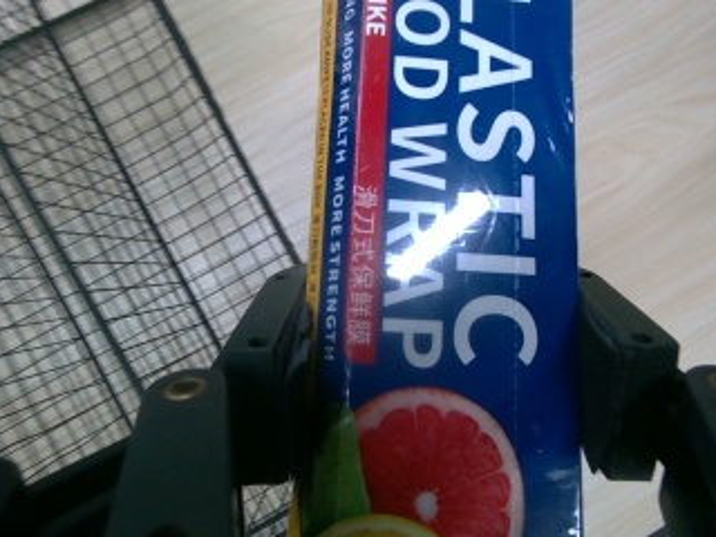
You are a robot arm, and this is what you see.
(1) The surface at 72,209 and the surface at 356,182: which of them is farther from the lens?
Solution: The surface at 72,209
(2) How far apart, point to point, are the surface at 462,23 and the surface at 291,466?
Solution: 3.4 in
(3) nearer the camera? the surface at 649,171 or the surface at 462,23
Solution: The surface at 462,23
